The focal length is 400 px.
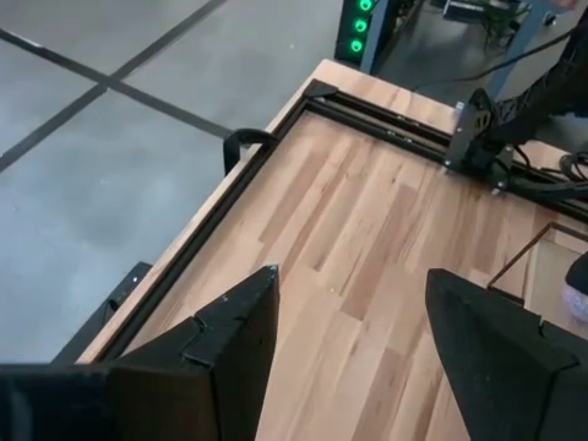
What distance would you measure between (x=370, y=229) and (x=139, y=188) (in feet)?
4.511

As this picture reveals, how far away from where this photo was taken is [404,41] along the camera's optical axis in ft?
8.020

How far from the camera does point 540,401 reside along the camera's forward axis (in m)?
0.058

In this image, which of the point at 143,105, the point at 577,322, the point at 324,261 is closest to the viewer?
the point at 577,322

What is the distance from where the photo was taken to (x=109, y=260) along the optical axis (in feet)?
5.166

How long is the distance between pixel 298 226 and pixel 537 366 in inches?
24.36

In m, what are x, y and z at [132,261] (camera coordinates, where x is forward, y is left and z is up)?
(1.577, 0.622, -0.160)

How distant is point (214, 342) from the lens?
6.6cm

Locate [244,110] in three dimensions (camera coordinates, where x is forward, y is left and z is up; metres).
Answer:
(2.119, 0.257, 0.579)

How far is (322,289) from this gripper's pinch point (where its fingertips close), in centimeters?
51.3

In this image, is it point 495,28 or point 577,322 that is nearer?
point 577,322

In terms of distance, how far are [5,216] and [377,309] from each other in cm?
167.3

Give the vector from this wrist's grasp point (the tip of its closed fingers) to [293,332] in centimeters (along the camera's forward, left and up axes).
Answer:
(46.3, 1.7, -14.2)

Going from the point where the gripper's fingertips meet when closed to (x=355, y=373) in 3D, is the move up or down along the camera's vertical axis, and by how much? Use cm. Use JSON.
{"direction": "down", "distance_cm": 19.3}

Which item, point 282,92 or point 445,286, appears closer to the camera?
point 445,286

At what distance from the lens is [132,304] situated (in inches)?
22.28

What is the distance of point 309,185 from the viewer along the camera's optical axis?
28.63 inches

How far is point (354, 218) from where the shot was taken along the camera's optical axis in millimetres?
694

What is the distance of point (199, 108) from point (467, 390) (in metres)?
2.184

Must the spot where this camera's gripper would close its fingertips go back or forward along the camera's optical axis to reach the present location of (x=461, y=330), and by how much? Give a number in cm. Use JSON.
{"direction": "back", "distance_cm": 2.5}

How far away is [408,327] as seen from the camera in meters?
0.587

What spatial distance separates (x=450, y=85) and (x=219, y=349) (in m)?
2.476

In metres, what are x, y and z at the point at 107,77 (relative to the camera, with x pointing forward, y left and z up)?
(2.192, 1.000, 0.769)

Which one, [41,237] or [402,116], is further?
[41,237]

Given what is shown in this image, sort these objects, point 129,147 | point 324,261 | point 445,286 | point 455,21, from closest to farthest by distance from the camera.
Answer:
point 445,286
point 324,261
point 129,147
point 455,21

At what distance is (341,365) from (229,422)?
20.37 inches

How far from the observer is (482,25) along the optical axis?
251.8cm
